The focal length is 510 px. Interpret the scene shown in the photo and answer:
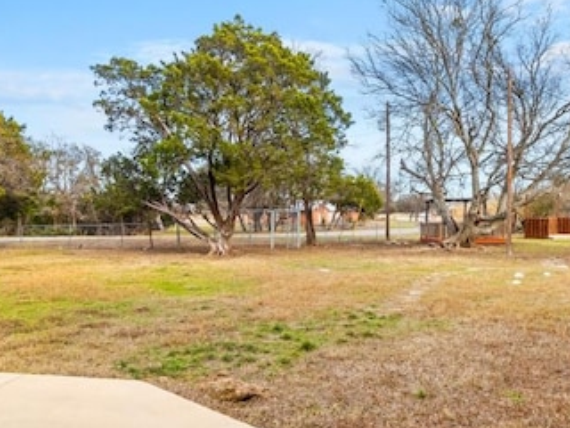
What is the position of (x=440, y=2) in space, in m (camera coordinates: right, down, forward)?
(6.02, -8.16, 20.23)

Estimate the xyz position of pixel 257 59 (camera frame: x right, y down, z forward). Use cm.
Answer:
(-90, -490, 1648)

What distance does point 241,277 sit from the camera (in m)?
11.1

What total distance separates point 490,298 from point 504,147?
13606 millimetres

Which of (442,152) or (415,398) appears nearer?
(415,398)

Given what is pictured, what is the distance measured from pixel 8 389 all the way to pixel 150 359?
1249 mm

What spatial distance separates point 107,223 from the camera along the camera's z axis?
27.0m

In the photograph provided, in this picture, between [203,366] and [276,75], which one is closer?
[203,366]

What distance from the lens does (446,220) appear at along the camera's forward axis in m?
21.6

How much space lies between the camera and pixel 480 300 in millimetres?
7808

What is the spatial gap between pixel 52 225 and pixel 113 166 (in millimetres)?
11385

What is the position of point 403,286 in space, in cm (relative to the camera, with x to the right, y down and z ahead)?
(219, 135, 955)

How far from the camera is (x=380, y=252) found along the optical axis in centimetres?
1839

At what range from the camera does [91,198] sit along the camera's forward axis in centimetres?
2401

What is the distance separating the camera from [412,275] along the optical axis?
443 inches

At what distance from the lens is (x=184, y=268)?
517 inches

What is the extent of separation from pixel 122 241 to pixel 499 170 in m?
16.9

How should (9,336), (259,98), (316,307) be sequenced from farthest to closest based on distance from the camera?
(259,98) > (316,307) > (9,336)

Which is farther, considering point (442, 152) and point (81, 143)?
point (81, 143)

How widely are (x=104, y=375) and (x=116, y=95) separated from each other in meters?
15.0

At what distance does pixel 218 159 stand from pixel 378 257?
637 cm

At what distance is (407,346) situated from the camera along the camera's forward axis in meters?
5.04

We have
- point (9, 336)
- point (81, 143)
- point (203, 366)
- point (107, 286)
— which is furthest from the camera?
point (81, 143)
